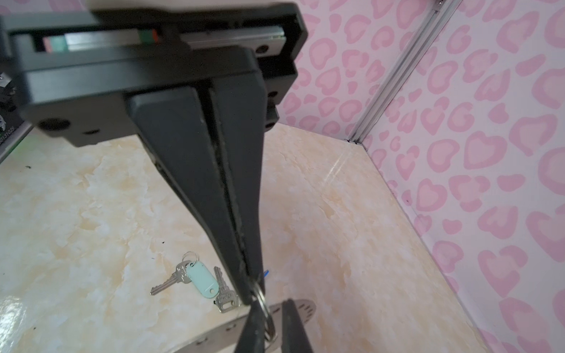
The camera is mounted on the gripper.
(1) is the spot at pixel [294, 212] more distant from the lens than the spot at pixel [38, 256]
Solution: Yes.
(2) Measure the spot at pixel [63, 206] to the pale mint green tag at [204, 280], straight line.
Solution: 19.1 centimetres.
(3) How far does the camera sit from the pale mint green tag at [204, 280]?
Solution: 29.1 centimetres.
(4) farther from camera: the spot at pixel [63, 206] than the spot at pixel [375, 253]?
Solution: No.
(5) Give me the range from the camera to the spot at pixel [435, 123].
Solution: 58.6 centimetres.
